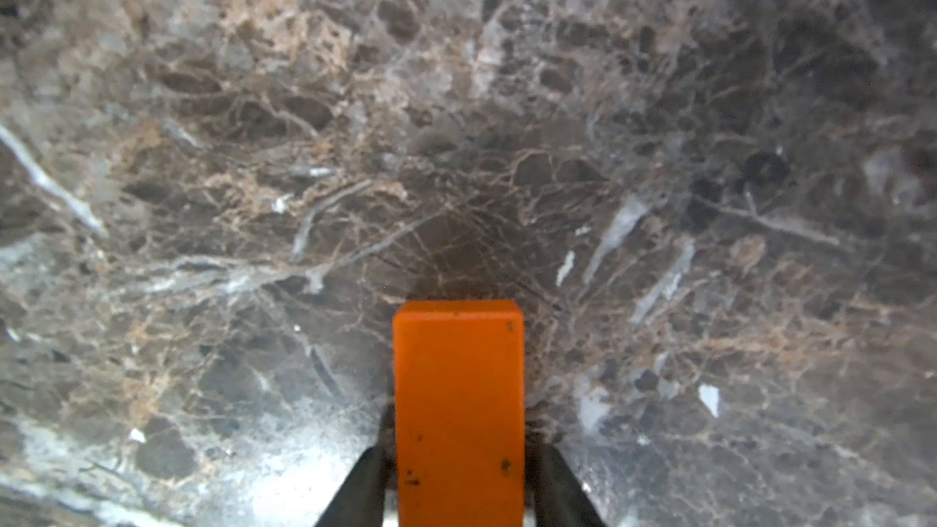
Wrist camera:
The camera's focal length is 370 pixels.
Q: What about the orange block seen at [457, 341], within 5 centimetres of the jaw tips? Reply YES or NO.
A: YES.
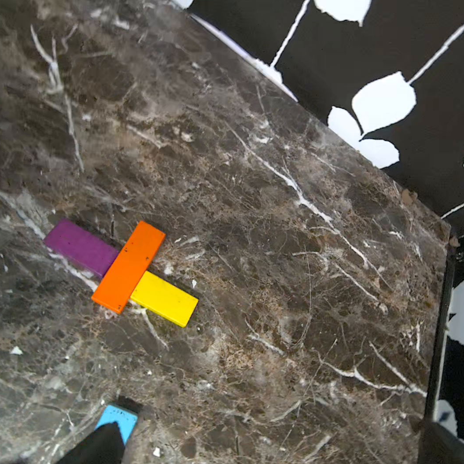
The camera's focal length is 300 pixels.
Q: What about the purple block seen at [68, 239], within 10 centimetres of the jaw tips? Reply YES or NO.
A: NO.
